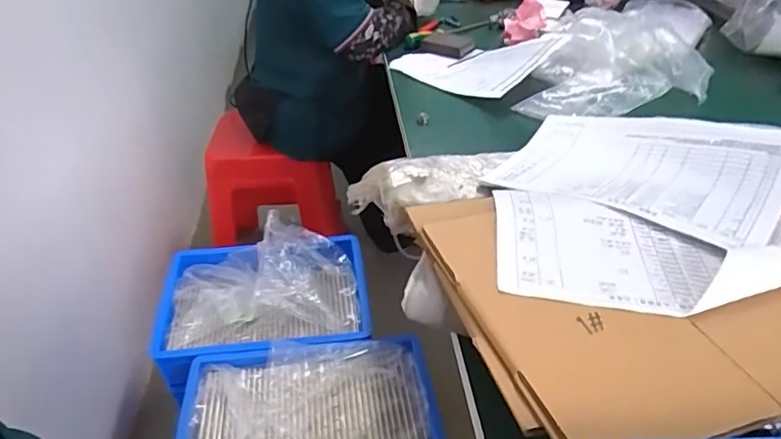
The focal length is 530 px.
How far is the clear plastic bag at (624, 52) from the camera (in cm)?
90.4
